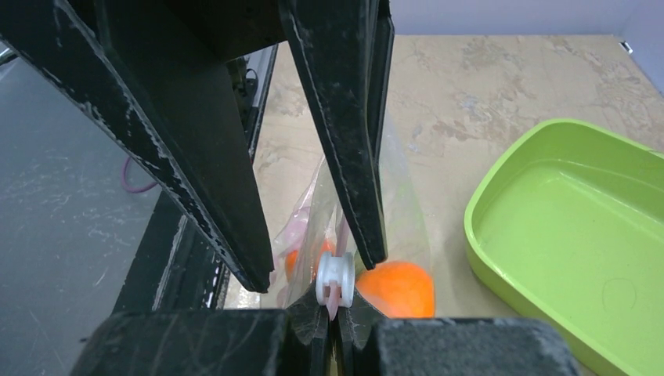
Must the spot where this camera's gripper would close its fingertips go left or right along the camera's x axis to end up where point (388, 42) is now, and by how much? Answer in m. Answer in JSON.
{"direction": "right", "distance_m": 0.019}

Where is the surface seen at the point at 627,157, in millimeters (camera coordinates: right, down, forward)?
(378, -45, 438)

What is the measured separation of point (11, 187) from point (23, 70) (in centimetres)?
31.7

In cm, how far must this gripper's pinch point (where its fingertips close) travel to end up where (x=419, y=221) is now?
33.4

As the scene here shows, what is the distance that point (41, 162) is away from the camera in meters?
0.523

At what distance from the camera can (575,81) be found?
2.051ft

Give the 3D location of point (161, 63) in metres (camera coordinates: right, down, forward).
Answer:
(-0.040, -0.030, 0.077)

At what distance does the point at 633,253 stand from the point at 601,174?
11.1cm

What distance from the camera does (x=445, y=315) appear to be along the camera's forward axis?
1.276 feet

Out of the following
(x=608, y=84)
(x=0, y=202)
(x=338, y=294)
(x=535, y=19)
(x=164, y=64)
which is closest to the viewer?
(x=164, y=64)

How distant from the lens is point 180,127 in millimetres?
77

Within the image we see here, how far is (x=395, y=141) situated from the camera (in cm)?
54.3

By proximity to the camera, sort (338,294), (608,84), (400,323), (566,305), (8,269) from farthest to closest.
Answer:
(608,84) > (8,269) > (566,305) > (338,294) > (400,323)

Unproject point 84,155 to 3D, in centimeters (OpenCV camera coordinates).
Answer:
(-40.1, -5.8, 53.0)

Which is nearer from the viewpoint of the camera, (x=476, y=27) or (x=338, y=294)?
(x=338, y=294)

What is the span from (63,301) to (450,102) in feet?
2.066

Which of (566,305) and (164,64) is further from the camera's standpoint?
(566,305)

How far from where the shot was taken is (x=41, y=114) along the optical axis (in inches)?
23.08

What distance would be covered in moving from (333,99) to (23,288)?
1.733 feet

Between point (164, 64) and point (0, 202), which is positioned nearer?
point (164, 64)

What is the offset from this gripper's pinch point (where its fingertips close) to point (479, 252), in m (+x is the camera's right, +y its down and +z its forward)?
(0.147, 0.026, 0.201)

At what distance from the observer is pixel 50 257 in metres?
0.431

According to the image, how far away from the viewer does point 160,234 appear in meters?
0.448

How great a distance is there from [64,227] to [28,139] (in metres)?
0.217

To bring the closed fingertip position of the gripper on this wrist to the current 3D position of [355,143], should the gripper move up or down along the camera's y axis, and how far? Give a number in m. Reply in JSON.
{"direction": "up", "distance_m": 0.046}

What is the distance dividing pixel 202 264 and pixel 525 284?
39.7 centimetres

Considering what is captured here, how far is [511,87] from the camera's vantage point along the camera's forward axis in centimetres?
61.8
